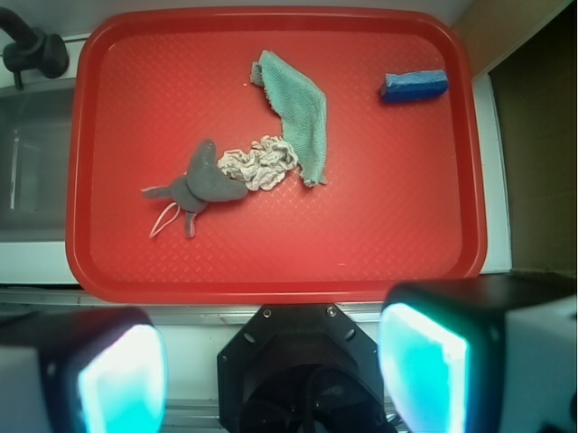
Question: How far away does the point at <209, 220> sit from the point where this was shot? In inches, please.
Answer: 11.5

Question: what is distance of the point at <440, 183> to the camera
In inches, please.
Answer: 11.9

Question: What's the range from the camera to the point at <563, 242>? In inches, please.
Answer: 9.7

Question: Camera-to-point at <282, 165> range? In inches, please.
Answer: 10.9

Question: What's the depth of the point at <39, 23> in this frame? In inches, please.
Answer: 11.6

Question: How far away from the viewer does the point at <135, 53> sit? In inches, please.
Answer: 12.1

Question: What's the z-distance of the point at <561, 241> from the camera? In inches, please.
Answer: 9.8

